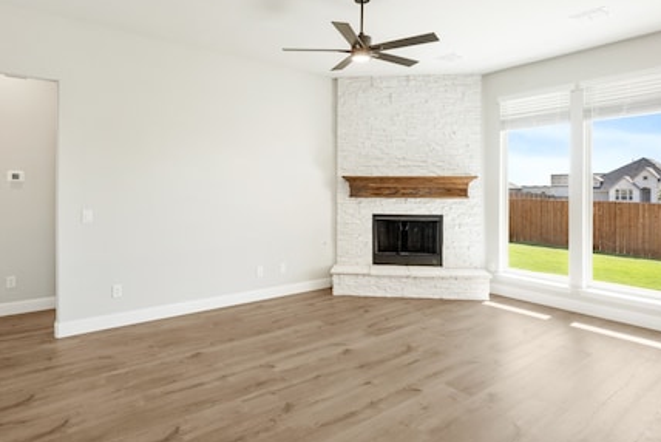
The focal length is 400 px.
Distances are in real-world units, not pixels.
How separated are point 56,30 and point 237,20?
65.8 inches

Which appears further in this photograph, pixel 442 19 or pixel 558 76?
pixel 558 76

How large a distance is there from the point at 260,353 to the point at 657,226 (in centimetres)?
432

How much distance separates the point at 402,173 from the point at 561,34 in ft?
8.22

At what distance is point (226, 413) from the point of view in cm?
266

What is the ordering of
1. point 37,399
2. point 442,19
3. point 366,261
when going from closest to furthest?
point 37,399 → point 442,19 → point 366,261

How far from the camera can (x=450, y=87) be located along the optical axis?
5.50 m

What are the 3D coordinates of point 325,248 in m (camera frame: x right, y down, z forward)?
(-0.08, 0.36, 5.80)

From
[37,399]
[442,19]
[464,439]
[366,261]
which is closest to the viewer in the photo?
[464,439]

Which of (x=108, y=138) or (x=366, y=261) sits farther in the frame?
(x=366, y=261)

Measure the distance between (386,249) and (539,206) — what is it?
2101 millimetres

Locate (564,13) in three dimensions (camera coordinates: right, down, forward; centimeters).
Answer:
(210, -188, 346)

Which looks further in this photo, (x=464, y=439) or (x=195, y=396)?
(x=195, y=396)

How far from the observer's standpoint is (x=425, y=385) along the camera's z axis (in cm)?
299

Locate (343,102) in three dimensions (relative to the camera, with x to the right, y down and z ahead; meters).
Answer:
(0.19, -1.71, 5.65)

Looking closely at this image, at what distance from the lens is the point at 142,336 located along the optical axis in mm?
3953

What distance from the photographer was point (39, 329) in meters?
4.12

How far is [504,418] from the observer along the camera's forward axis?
258 cm

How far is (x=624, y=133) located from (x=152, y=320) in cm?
549

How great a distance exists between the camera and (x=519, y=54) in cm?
463

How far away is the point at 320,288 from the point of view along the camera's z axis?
573 centimetres

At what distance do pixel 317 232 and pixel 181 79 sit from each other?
2.63m

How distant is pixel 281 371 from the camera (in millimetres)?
3229
